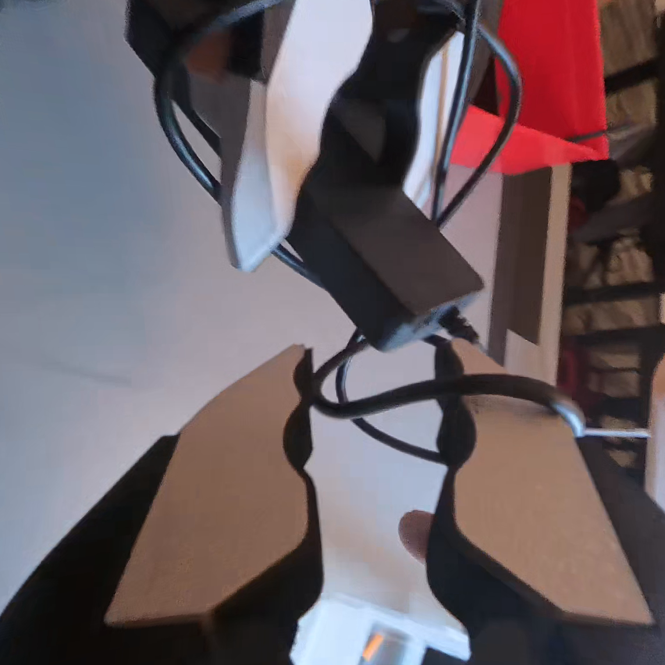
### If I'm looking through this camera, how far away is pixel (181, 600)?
2.5 in

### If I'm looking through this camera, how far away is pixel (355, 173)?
6.7 in

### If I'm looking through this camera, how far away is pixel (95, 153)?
9.6 in

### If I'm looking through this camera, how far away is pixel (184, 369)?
10.3 in

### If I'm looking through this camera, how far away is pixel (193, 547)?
2.8 in

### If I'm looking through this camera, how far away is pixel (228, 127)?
5.5 in

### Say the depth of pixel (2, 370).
8.2 in

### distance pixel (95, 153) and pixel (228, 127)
5.3 in

